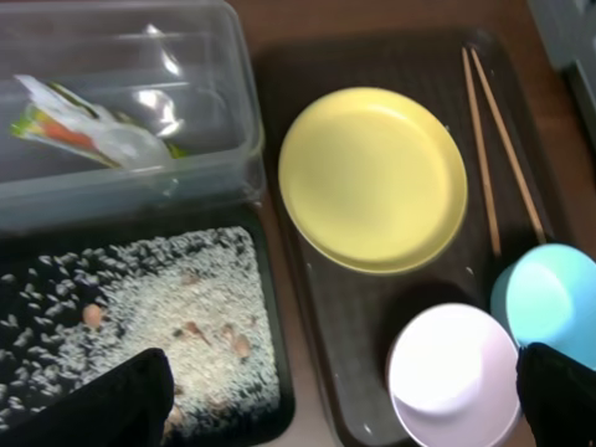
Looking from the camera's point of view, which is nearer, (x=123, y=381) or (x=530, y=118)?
(x=123, y=381)

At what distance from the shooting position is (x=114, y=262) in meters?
0.355

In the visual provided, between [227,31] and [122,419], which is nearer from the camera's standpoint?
[122,419]

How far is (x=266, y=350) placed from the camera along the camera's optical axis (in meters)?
0.349

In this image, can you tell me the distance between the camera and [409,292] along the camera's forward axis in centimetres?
37.6

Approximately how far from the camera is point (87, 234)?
1.151ft

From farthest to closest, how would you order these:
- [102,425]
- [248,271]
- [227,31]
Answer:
[248,271]
[227,31]
[102,425]

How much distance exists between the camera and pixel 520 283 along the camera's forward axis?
1.257 feet

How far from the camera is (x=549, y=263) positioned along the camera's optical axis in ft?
1.227

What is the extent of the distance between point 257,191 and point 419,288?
0.585 ft

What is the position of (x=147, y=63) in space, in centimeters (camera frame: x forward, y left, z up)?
(36.5, 13.0, 13.9)

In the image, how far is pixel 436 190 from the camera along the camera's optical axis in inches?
15.74

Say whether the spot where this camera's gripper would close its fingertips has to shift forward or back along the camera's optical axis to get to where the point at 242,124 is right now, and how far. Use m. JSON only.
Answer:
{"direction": "forward", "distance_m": 0.206}

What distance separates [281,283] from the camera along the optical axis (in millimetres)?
365

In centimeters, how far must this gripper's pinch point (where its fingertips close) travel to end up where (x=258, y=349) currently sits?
26.8

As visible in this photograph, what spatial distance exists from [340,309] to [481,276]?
0.148 m

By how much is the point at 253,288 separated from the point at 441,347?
0.587 feet

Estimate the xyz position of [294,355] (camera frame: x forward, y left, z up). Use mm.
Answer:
(352, 2, -115)

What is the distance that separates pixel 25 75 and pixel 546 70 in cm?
53.6

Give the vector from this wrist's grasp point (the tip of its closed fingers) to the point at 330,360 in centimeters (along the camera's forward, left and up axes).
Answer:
(26.0, -2.0, -8.8)

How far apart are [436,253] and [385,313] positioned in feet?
0.260

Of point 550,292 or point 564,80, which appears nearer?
point 550,292

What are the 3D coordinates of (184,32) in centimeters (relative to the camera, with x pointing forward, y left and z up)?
(33.4, 9.0, 15.3)

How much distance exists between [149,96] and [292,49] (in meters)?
0.150

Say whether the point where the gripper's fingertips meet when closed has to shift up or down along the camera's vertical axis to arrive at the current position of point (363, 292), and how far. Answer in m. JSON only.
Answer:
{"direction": "down", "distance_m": 0.030}

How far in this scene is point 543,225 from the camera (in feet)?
1.333

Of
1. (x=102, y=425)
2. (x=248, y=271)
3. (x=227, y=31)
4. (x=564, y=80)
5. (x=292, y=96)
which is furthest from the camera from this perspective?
(x=564, y=80)
